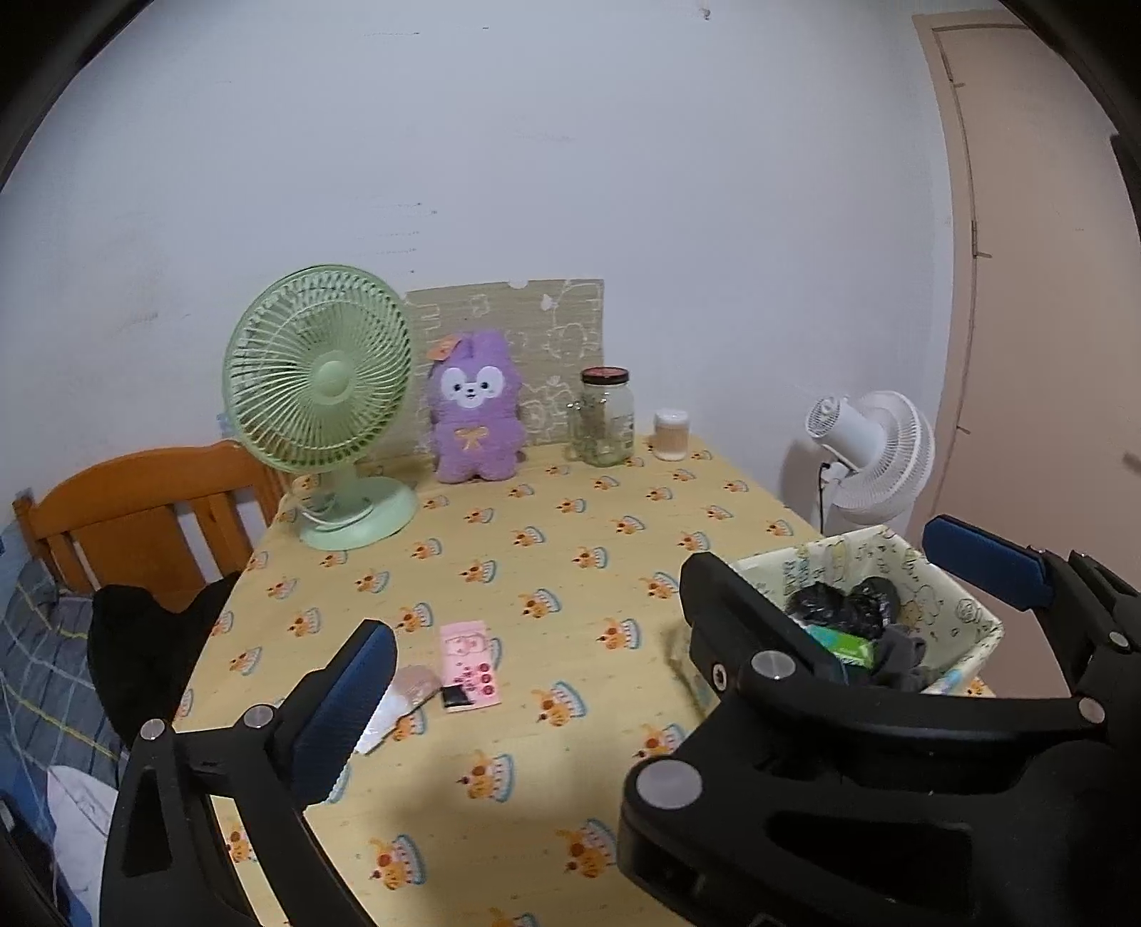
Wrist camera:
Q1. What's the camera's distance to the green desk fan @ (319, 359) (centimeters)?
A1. Approximately 35.2cm.

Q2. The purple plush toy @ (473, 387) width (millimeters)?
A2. Approximately 126mm.

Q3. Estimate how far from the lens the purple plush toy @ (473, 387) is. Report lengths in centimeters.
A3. Approximately 60.3cm.

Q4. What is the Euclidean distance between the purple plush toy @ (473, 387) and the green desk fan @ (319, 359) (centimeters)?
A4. Approximately 27.0cm.

